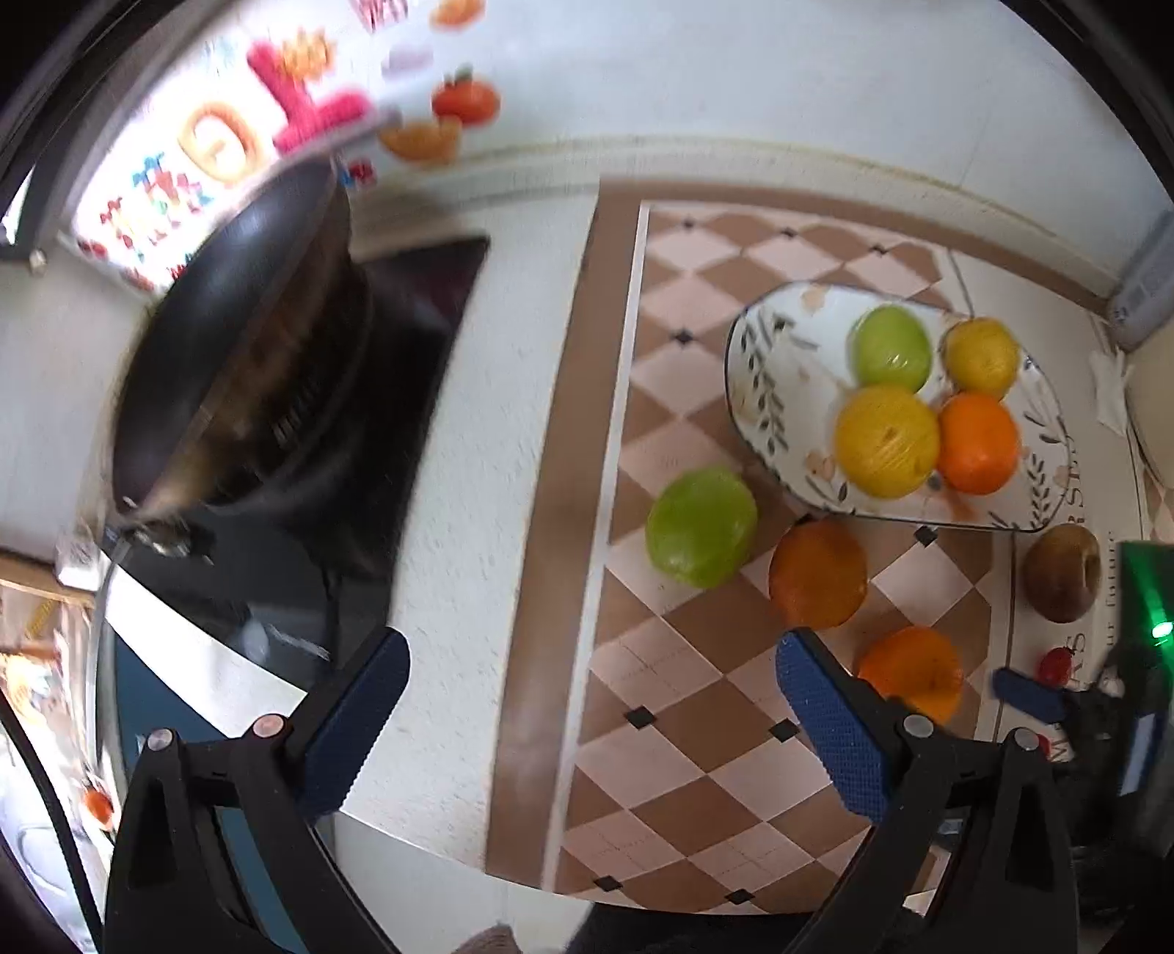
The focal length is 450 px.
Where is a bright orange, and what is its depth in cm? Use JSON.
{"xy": [915, 664], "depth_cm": 16.8}
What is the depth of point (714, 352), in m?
0.28
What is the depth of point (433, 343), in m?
0.32
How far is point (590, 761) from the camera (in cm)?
22.9
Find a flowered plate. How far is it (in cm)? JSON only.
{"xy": [789, 379], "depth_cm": 25.6}
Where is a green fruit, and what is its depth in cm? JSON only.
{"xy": [698, 531], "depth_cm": 20.5}
